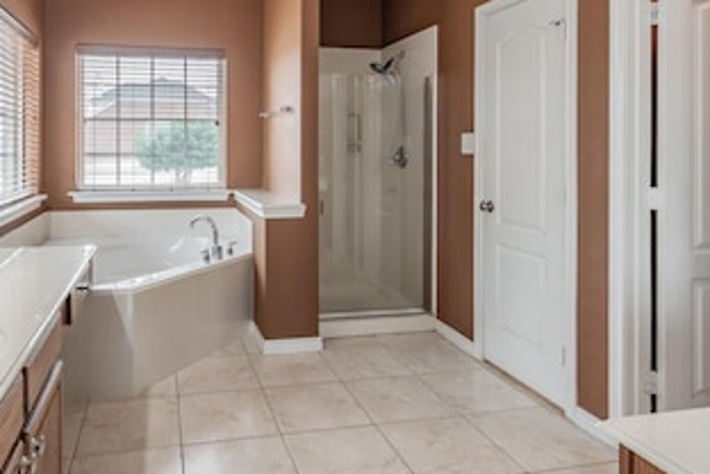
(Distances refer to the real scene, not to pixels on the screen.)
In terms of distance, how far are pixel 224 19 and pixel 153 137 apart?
1072 mm

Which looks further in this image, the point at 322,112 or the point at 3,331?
the point at 322,112

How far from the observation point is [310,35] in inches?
123

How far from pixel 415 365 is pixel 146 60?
2822 millimetres

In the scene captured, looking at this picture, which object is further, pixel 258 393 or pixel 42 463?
pixel 258 393

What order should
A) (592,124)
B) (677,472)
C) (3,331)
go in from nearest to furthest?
(677,472), (3,331), (592,124)

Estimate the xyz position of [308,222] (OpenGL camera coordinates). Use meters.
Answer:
(-0.31, 0.10, -3.31)

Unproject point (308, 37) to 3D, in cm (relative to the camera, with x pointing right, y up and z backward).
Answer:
(-29, 118, -312)

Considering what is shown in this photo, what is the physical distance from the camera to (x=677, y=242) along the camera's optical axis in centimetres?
241

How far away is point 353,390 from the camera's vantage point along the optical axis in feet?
9.80

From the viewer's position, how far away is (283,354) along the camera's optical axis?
133 inches

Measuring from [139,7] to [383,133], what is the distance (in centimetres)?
204

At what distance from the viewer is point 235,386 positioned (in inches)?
115

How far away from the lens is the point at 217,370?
310 cm

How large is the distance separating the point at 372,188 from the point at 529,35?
1.60 metres

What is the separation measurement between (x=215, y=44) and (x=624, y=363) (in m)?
3.22

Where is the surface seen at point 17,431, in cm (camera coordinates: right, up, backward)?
(-81, -46, -127)

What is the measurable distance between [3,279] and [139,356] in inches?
41.2

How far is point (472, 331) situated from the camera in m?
3.53

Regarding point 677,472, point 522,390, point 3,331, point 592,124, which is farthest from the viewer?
point 522,390

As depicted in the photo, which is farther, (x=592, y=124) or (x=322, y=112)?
(x=322, y=112)

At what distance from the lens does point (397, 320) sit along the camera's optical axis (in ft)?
12.7

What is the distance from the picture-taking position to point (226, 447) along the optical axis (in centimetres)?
237
